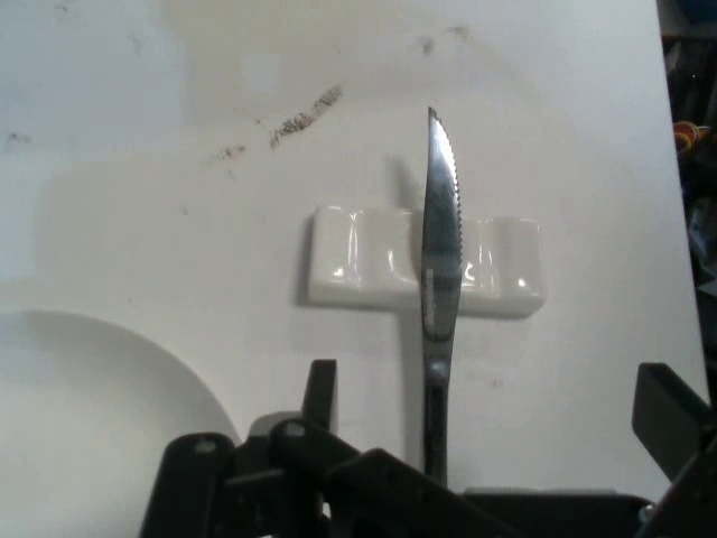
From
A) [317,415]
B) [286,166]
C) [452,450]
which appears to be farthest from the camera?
[286,166]

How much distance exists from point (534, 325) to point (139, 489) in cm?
18.5

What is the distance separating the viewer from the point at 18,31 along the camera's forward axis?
0.333 metres

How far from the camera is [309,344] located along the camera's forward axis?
30.2cm

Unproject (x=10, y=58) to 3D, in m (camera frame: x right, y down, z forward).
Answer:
(-0.167, -0.101, 0.328)

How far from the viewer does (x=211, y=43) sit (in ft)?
1.121

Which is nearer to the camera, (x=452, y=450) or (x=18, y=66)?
(x=452, y=450)

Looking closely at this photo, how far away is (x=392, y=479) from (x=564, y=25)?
32.2 centimetres

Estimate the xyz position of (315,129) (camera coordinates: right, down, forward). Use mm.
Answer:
(-22, -68, 333)

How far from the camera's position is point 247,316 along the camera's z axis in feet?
0.992

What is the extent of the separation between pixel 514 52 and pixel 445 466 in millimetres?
214

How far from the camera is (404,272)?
0.297 m

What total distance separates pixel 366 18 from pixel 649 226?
17.8 centimetres

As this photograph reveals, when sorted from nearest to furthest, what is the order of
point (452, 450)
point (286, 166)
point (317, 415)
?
1. point (317, 415)
2. point (452, 450)
3. point (286, 166)

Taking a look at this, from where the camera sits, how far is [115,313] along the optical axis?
0.297 m

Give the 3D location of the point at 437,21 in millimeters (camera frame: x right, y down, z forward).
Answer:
(41, -129, 358)

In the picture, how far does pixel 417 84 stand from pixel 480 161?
0.170ft

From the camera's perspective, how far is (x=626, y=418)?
1.005 ft

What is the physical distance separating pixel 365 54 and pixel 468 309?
0.142 metres

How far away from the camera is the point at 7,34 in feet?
1.089

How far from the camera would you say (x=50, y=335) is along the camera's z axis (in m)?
0.269

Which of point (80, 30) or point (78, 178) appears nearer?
point (78, 178)

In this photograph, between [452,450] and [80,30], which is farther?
[80,30]
